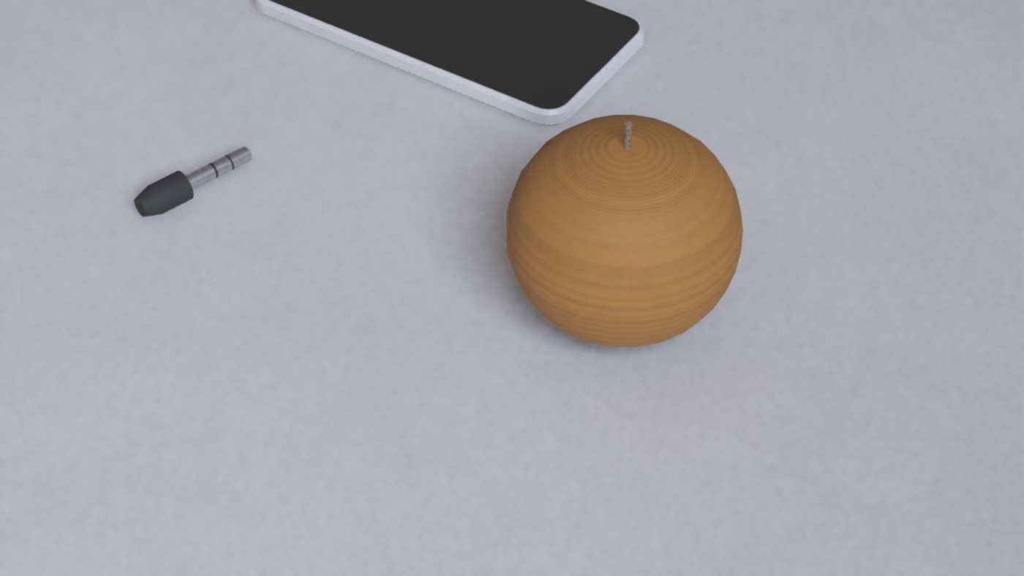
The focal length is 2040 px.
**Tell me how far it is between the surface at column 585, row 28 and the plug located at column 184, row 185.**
0.187 metres

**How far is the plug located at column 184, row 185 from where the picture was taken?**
0.784 metres

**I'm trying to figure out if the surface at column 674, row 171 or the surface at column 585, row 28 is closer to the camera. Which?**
The surface at column 674, row 171

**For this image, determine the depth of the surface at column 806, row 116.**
0.829 metres

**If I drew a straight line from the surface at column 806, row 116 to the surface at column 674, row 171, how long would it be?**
0.156 metres

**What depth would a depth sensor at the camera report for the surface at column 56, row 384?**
0.722 metres

